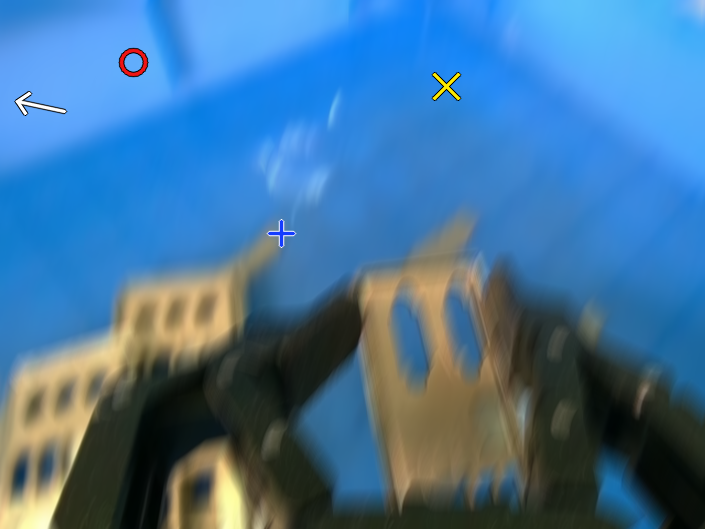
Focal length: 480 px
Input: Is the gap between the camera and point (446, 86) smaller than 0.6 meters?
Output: yep
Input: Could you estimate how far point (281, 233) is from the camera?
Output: roughly 0.254 meters
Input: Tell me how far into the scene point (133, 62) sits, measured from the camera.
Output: roughly 0.277 meters
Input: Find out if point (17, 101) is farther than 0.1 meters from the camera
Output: yep
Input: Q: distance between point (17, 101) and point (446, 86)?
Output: roughly 0.242 meters
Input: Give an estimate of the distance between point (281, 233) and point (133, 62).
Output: roughly 0.129 meters
